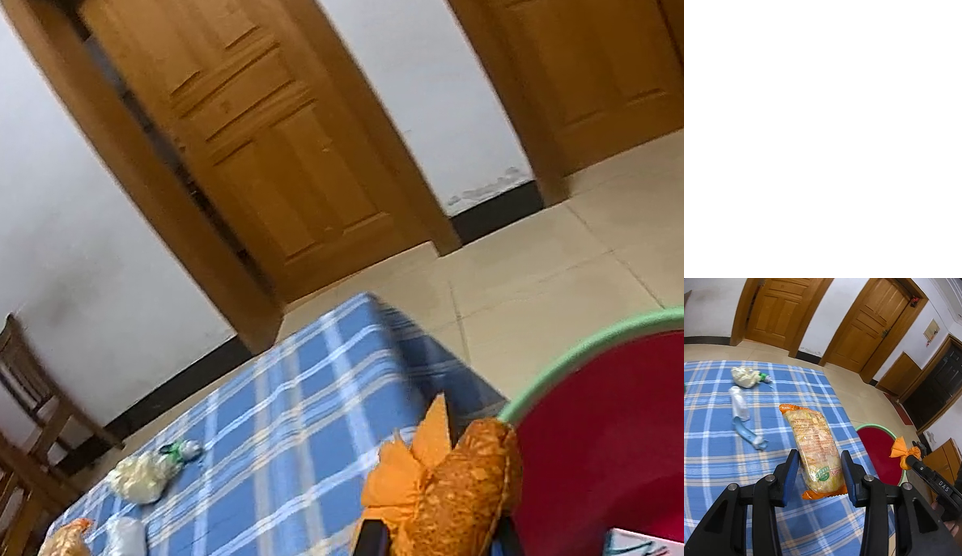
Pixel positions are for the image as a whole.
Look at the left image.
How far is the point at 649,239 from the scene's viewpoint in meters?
1.231

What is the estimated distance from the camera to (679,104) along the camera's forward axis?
67.32 inches

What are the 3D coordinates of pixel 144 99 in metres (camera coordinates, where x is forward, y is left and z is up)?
(2.004, 0.890, 0.834)

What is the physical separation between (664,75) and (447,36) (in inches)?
38.67

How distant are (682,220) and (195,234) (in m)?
1.770

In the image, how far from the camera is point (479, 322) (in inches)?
53.76

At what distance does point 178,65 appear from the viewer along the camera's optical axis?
1.902 m

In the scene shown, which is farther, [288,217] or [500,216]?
[288,217]

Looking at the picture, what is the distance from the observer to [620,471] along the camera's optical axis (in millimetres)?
316

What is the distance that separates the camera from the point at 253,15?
5.720 ft

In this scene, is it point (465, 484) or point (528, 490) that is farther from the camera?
point (528, 490)

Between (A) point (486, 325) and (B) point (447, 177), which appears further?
(B) point (447, 177)

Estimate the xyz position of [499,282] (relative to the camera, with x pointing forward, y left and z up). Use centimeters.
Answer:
(148.5, -48.0, -0.3)

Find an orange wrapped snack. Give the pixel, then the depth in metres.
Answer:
(453, 517), 0.100 metres

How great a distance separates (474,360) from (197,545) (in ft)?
3.348

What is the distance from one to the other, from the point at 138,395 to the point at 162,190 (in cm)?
101.4

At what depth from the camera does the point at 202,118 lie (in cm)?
200.9

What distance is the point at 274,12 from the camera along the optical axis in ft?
5.632
